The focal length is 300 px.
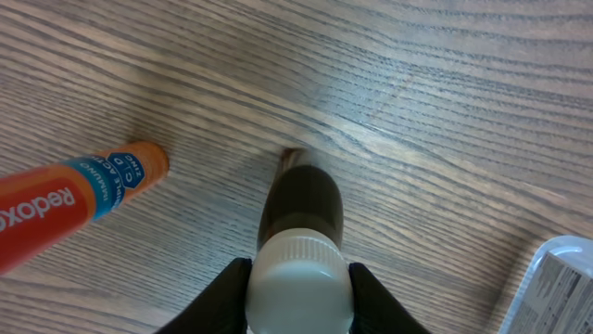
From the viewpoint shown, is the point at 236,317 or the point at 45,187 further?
the point at 45,187

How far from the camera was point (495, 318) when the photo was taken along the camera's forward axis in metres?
0.204

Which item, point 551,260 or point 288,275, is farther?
point 551,260

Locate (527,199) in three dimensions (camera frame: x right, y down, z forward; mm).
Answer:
(144, 19, 187)

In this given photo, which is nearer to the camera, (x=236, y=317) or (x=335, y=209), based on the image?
(x=236, y=317)

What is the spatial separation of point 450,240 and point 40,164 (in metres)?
0.261

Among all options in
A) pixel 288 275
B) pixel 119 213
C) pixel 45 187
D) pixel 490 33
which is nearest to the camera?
pixel 288 275

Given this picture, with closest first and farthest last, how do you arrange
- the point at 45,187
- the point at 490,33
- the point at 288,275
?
1. the point at 288,275
2. the point at 45,187
3. the point at 490,33

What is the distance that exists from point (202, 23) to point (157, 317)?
0.192 meters

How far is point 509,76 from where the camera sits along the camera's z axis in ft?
0.565

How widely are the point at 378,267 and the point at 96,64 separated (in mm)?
211

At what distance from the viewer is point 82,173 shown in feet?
0.385

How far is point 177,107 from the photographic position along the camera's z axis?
0.576ft

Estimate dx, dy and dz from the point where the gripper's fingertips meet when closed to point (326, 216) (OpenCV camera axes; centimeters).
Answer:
(1.2, -1.5, 2.0)

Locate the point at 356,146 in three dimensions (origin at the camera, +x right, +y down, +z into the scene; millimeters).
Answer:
(35, -13, 180)

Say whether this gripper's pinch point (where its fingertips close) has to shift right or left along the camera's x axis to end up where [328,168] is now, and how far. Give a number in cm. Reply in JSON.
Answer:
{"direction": "right", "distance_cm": 1.9}

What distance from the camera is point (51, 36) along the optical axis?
168 millimetres

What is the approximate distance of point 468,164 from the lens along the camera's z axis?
0.598 ft

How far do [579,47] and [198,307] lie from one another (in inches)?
9.08

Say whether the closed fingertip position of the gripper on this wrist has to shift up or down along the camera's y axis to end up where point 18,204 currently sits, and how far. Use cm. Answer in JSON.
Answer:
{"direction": "up", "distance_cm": 2.3}

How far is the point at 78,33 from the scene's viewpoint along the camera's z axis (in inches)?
6.60

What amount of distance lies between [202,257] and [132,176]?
0.249 feet

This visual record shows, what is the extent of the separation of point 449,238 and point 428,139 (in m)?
0.067

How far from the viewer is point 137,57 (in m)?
0.170

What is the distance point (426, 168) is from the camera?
18.3 centimetres

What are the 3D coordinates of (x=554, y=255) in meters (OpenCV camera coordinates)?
(0.155, 0.053, 0.179)

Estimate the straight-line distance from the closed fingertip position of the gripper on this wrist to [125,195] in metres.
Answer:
0.092
